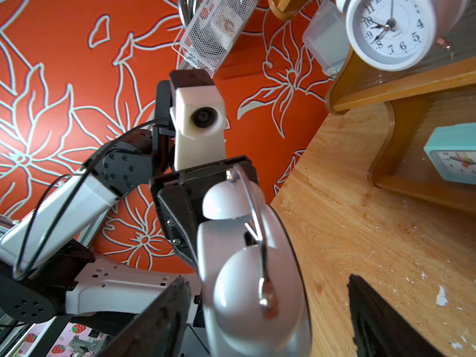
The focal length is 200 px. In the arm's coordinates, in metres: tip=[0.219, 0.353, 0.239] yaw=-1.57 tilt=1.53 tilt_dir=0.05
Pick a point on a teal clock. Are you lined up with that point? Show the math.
Teal clock: at (472, 151)
Spot straight below the gripper: (268, 288)
Error right in the picture: about 0.133 m
Error up in the picture: about 0.123 m
Picture right, in the arm's axes = (cos(yaw), sin(yaw)) = (cos(-1.57), sin(-1.57)) = (0.001, -1.000)
Picture up, in the arm's axes = (-sin(yaw), cos(yaw)) = (1.000, 0.001)
Move = error right * picture right + error up * picture up = 0.133 * (0.001, -1.000) + 0.123 * (1.000, 0.001) = (0.123, -0.133) m
Target = tip + move = (0.219, 0.353) + (0.123, -0.133) = (0.342, 0.220) m
Distance to move = sqrt(0.123^2 + (-0.133)^2) = 0.181 m
Lined up (within 0.02 m)? 0.181 >= 0.02, so no
